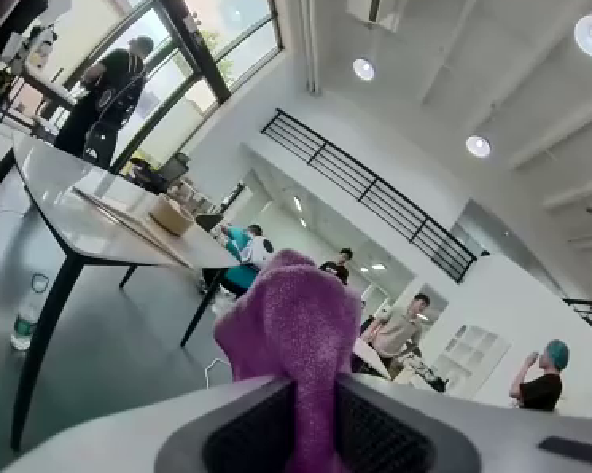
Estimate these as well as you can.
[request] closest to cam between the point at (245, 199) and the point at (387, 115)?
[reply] the point at (387, 115)
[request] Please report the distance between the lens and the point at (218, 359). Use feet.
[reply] 5.6ft
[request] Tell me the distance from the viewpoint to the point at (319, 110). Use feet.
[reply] 19.9ft
